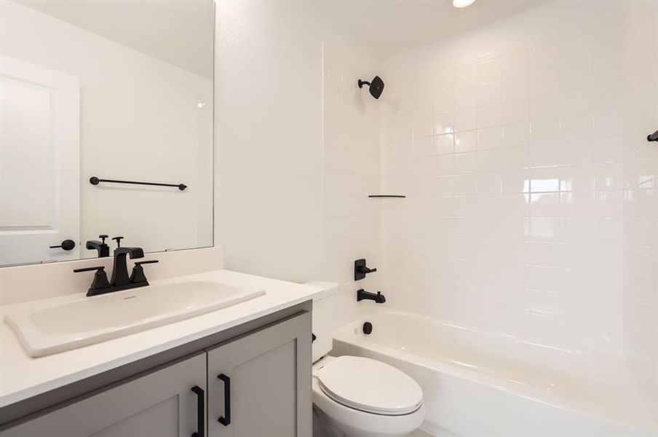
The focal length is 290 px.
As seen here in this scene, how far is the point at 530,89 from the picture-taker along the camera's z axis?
1.88 m

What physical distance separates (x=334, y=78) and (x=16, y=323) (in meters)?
1.92

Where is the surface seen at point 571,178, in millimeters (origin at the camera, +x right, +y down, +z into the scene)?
(1455, -239, 1764)

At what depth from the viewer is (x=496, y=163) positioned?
6.53 feet

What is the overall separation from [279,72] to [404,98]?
3.87 ft

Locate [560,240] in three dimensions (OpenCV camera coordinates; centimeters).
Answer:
(141, 14, 179)

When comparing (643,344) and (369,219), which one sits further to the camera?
(369,219)

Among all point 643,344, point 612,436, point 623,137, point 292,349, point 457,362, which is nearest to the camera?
point 292,349

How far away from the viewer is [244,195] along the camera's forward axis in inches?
57.3

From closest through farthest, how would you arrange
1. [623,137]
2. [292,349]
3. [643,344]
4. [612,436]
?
[292,349], [612,436], [643,344], [623,137]

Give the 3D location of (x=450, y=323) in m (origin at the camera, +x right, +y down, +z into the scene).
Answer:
(0.88, 0.76, 2.12)

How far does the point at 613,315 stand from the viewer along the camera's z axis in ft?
5.41

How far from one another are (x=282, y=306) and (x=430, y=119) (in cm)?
194

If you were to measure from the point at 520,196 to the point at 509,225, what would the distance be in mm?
201

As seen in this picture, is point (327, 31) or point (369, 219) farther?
point (369, 219)

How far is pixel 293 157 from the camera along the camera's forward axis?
5.61 feet

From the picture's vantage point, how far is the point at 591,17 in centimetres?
170

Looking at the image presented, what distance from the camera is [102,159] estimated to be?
102 cm

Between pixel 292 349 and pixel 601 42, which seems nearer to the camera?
pixel 292 349

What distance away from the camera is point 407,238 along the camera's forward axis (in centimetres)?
237

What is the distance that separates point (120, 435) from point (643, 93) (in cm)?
223

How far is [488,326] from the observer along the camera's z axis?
202 cm

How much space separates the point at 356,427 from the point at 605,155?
1959mm
